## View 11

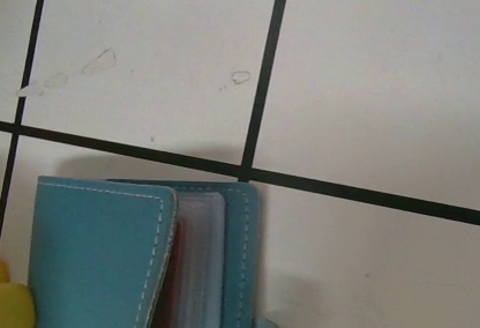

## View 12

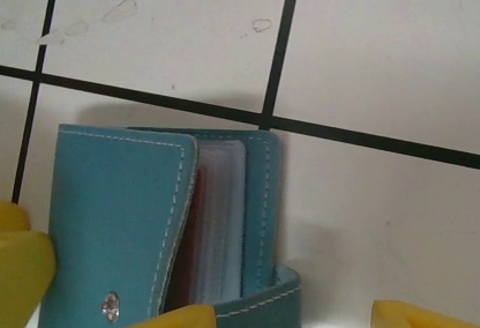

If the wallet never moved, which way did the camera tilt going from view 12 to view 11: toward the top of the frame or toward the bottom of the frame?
toward the top of the frame
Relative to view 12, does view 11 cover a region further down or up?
up
